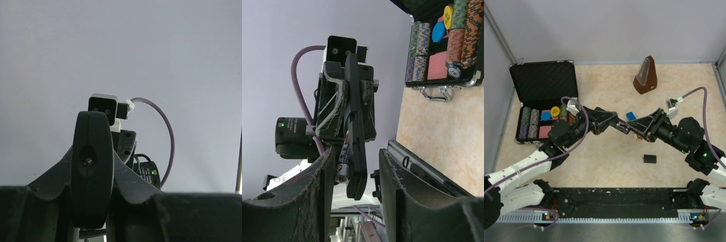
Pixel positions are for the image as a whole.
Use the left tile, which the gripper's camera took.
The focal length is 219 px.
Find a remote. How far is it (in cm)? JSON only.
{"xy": [92, 166], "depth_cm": 7.2}
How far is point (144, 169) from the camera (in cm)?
35.3
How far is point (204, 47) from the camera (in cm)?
77.1
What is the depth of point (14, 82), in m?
0.728
